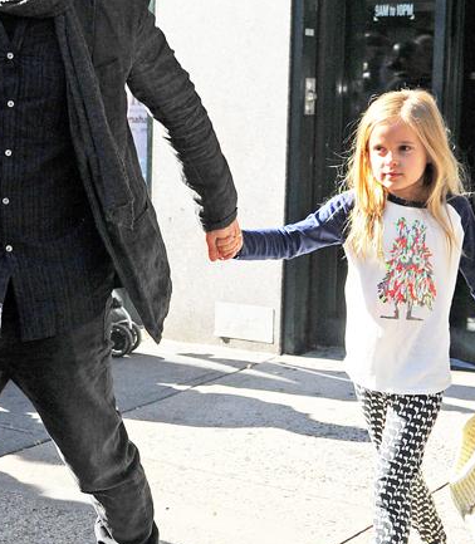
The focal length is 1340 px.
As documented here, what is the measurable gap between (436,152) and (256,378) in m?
3.19

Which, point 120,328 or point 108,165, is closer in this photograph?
point 108,165

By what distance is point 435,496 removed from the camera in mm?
4986

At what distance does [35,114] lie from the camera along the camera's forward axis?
3086 mm

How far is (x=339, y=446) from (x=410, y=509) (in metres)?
1.91

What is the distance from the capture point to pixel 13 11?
3046mm

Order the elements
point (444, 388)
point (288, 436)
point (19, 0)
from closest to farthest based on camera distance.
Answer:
1. point (19, 0)
2. point (444, 388)
3. point (288, 436)

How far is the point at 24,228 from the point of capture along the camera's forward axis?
3.11m

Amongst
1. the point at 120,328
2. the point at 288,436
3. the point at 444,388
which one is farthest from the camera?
the point at 120,328

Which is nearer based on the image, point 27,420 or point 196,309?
point 27,420

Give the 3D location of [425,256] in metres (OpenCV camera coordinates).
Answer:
(0.53, -0.04, 3.81)

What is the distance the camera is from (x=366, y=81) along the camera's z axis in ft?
24.0

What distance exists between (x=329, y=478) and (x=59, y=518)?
112cm

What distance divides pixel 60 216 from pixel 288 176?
4.07 meters

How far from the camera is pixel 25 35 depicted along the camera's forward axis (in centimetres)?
308

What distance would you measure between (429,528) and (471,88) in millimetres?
3545

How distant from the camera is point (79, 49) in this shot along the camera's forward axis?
3.08 m

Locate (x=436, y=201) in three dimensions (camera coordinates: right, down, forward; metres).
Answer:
(0.56, -0.20, 3.80)

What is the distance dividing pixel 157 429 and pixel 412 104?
2.58 metres

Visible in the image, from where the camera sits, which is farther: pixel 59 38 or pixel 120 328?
pixel 120 328

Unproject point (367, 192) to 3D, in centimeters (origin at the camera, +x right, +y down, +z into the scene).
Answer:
(37, -22, 382)

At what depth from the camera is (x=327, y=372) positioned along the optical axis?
693 centimetres

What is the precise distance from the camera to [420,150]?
3.76 metres
